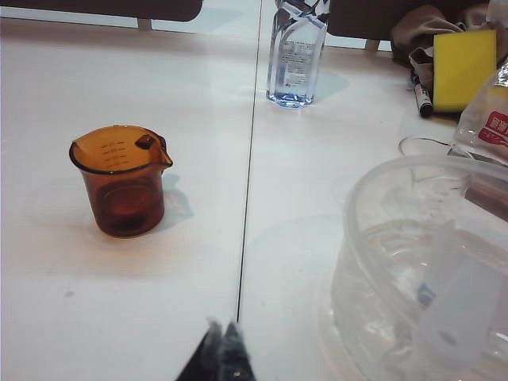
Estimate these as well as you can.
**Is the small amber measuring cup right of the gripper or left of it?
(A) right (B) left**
B

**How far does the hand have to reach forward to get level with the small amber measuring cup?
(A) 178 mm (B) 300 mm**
A

